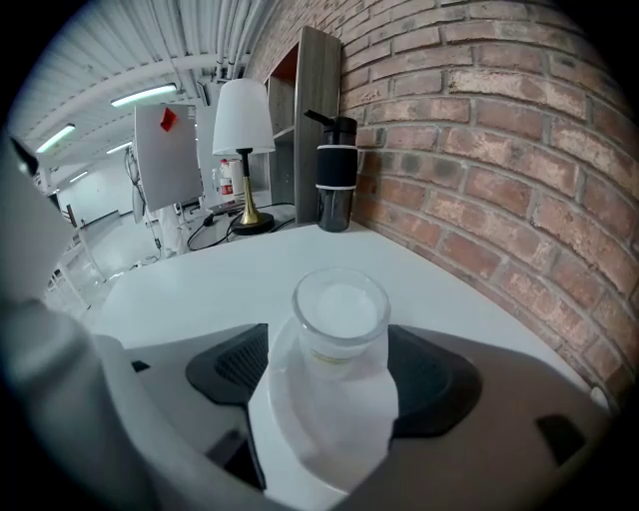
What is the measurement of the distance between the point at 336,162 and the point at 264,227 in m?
0.252

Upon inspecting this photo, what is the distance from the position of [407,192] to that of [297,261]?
10.28 inches

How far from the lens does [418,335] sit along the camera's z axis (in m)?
0.066

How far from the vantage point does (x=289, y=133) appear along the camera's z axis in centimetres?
36.6

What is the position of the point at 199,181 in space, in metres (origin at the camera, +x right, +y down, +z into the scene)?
(-1.133, -0.665, 1.077)

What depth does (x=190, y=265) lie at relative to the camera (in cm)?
22.4

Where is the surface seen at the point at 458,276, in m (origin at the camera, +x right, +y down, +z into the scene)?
(0.252, 0.043, 0.223)

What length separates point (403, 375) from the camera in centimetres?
6.2

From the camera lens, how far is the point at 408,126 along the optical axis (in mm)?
221

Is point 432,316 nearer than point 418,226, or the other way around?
point 432,316

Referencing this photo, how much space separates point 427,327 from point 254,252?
299 mm

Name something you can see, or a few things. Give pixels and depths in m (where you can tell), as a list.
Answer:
- black flask (337, 184): 0.294 m
- cup (339, 311)
- dish (322, 428)
- brick wall (480, 169)

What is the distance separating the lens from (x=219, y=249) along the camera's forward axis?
276 millimetres

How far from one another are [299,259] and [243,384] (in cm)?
21.0

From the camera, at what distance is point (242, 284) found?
7.86 inches

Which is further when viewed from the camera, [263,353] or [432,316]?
[432,316]

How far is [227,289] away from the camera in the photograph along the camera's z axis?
0.188m

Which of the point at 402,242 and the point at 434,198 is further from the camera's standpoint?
the point at 402,242
